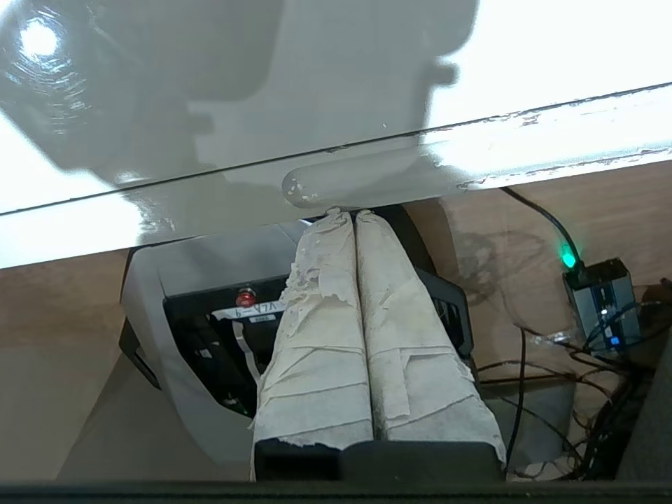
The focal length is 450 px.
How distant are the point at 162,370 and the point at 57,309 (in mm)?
458

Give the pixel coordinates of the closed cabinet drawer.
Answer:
[353, 184]

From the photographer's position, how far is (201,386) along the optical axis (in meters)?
0.81

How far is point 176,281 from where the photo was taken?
674 mm

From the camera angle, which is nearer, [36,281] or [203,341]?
[203,341]

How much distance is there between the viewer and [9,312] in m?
1.09

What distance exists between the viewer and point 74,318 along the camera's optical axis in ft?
3.52

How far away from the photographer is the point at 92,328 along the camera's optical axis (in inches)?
42.78

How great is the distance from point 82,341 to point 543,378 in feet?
3.69

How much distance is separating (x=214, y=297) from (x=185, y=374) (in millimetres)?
208

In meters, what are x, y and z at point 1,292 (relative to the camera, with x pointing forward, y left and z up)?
(1.048, 0.806, -0.097)

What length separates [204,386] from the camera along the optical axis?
812 mm

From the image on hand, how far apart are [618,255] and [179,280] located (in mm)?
836

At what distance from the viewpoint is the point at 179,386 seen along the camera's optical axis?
823mm

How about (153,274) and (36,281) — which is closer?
(153,274)

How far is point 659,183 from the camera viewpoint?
867mm

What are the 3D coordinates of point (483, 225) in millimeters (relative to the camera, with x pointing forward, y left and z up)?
(910, -292, 53)
